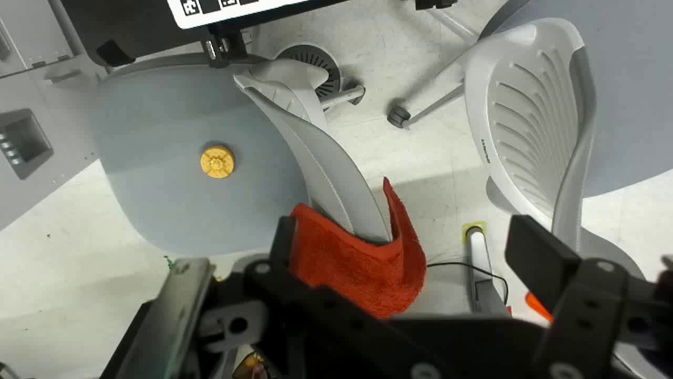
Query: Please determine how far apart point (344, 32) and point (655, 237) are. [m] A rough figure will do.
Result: 1.4m.
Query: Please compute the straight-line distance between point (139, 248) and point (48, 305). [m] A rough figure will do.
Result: 0.5m.
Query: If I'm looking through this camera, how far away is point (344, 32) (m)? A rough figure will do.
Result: 1.1m.
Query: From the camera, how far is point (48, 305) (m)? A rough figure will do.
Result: 1.6m.
